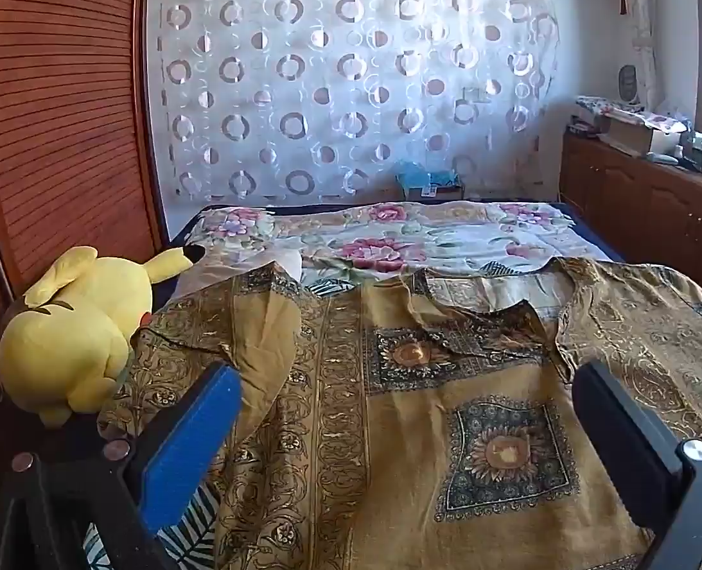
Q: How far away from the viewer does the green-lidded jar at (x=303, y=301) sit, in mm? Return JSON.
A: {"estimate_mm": null}
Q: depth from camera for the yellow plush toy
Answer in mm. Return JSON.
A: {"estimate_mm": 514}
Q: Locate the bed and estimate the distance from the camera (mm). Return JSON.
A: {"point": [415, 223], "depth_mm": 1372}
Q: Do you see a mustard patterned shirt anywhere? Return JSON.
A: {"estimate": true}
